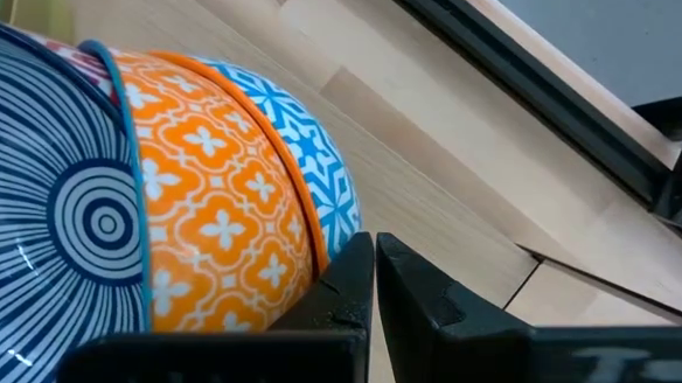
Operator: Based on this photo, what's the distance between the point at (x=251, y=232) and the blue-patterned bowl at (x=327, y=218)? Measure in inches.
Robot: roughly 0.9 in
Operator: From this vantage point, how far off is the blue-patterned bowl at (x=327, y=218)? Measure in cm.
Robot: roughly 10.5 cm
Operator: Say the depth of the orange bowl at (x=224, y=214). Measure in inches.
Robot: roughly 3.4 in
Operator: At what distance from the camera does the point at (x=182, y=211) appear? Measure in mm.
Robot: roughly 82 mm
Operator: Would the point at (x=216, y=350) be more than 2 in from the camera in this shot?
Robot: no
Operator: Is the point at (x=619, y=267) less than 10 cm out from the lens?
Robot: no
